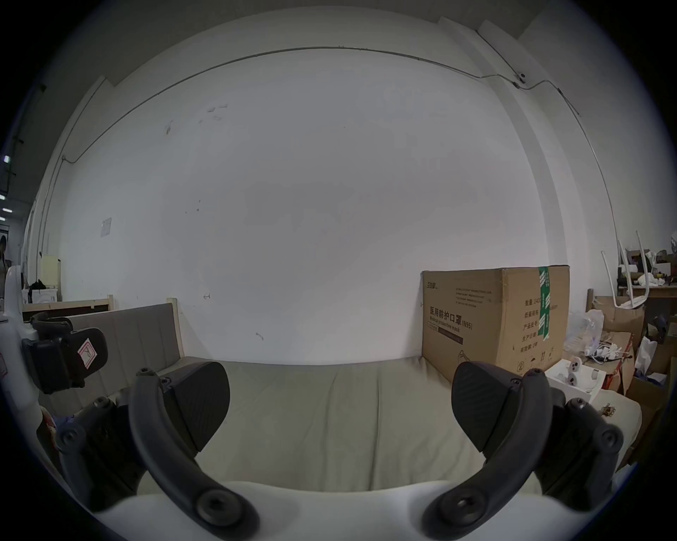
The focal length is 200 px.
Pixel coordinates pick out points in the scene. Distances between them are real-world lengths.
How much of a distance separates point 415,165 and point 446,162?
25.2 cm

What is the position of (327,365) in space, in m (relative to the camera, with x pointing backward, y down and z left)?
(-1.005, 0.511, 0.062)

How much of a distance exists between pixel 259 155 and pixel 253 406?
1.318m

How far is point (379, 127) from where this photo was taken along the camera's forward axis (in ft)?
3.543

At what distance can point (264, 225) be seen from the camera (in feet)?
3.407

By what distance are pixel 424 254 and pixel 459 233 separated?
0.290m

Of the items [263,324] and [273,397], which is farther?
[263,324]

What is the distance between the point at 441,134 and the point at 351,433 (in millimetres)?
1747

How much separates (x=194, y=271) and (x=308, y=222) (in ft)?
2.479

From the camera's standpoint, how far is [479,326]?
22.43 inches

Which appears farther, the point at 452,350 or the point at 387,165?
the point at 387,165

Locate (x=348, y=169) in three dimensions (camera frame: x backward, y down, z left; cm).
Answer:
(-106.5, -58.9, -5.6)

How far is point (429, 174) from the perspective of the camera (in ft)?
3.555

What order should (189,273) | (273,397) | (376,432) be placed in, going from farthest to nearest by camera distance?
(189,273), (273,397), (376,432)

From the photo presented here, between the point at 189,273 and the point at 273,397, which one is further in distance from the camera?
the point at 189,273

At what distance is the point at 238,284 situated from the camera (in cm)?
102.4

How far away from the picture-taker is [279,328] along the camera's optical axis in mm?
1028

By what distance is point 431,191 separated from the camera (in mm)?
1081

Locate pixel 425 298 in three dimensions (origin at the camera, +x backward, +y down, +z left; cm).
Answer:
(-103.6, 15.5, -48.1)

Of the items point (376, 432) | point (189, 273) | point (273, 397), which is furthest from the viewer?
point (189, 273)

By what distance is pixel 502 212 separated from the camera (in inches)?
43.44

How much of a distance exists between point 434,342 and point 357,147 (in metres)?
1.194

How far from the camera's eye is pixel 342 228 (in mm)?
1056
